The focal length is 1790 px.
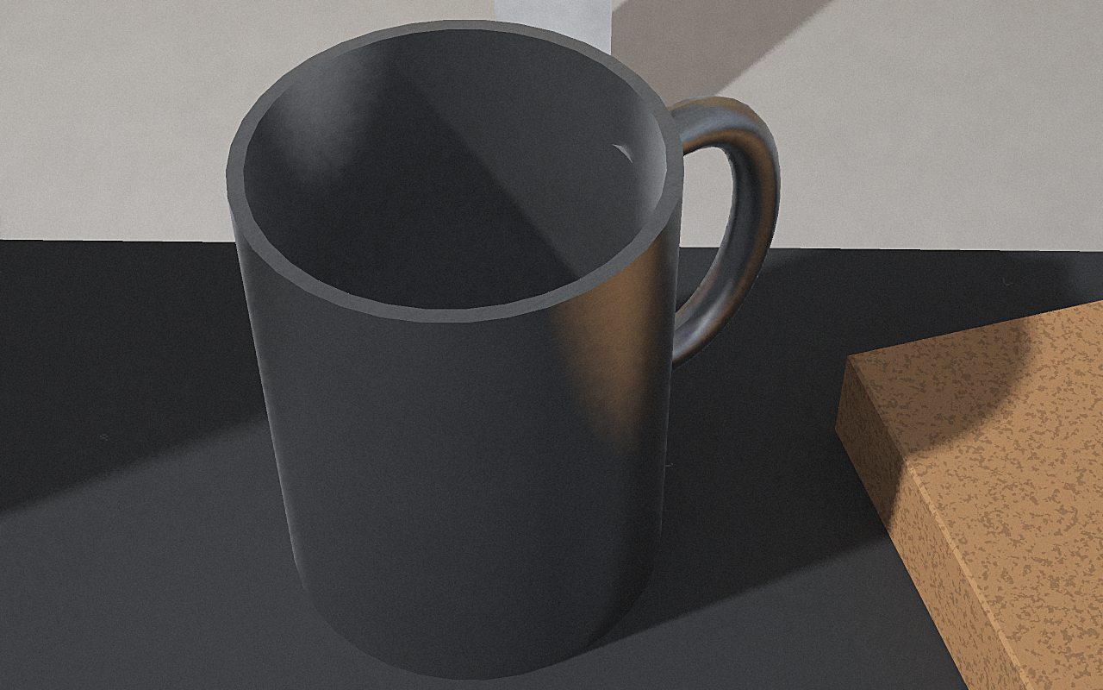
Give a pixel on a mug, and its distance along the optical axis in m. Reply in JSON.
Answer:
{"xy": [494, 417], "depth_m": 0.300}

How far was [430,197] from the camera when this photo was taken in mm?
364

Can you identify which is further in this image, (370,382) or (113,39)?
(113,39)

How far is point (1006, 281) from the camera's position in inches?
17.06

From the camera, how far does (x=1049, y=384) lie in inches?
14.81

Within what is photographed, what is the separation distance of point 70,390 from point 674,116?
0.162 metres

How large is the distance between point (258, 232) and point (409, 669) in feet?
0.347

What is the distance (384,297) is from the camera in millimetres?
378

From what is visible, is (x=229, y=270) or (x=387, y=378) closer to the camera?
(x=387, y=378)

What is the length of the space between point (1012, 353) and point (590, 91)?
114 mm

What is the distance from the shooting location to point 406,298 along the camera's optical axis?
382 millimetres

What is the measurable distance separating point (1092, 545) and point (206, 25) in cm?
175.2

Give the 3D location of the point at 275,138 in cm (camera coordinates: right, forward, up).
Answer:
(-5.0, 32.4, 3.7)

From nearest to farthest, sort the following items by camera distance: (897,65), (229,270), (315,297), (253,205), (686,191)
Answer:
(315,297)
(253,205)
(229,270)
(686,191)
(897,65)

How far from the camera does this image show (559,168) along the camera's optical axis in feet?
1.158

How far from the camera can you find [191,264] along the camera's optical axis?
439 mm

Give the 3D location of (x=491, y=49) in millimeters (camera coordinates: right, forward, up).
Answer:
(-11, 337, 55)

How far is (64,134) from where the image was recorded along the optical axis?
1858 mm
